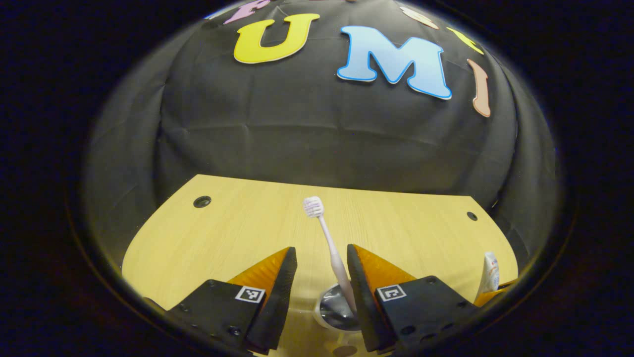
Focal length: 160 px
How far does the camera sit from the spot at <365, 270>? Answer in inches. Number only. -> 3.9
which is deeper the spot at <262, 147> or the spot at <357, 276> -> spot at <262, 147>
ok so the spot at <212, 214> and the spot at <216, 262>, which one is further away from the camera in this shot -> spot at <212, 214>
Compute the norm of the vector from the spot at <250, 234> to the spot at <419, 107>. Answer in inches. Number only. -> 24.7
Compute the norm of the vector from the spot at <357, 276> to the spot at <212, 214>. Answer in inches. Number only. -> 14.1
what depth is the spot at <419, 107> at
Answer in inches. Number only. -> 15.2
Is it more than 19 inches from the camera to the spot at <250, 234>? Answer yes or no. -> no
